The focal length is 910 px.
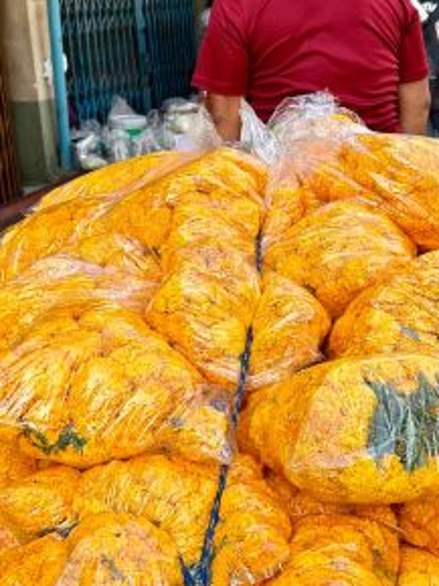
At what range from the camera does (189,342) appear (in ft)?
5.90

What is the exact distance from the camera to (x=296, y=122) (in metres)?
2.34

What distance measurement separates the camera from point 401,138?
2.04 m

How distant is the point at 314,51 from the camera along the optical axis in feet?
8.58

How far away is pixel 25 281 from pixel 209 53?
105 centimetres

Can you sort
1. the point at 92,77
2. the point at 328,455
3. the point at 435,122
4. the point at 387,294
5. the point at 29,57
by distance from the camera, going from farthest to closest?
the point at 92,77
the point at 29,57
the point at 435,122
the point at 387,294
the point at 328,455

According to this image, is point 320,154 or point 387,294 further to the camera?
point 320,154

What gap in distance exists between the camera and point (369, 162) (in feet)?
6.63

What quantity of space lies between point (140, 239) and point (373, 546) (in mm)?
886

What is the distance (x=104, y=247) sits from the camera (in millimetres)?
2077

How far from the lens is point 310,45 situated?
261 cm

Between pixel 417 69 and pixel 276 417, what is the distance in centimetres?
157

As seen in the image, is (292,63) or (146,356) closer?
(146,356)

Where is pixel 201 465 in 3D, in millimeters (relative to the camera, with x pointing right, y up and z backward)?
(-33, -321, -1688)

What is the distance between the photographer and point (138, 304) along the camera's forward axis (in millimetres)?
1931

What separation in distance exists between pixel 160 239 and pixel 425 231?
1.93ft

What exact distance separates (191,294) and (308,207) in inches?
16.8

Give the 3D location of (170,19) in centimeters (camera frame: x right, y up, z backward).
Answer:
(-59, 335, -1106)

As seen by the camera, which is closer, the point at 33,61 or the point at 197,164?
the point at 197,164

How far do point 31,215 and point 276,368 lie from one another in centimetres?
97

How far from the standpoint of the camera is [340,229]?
6.20 feet

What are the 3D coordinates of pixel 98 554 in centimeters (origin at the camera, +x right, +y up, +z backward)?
(-20, -44, -153)

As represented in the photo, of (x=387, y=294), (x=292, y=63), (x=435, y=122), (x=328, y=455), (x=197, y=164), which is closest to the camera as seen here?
(x=328, y=455)
